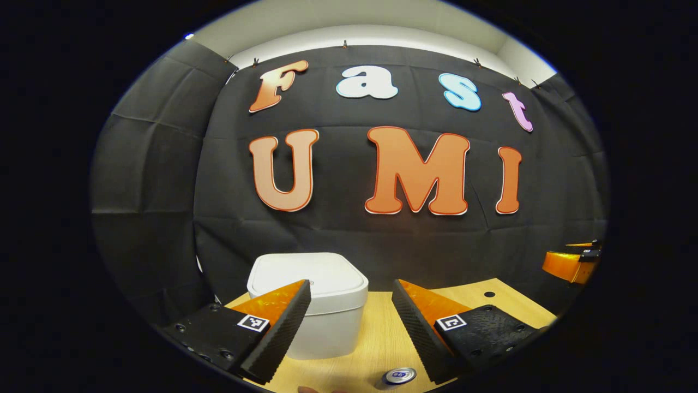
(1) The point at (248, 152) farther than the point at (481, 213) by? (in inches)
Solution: 4.4
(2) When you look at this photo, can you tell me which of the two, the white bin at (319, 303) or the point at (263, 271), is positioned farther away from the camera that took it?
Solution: point at (263, 271)
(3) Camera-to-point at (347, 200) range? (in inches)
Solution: 23.0
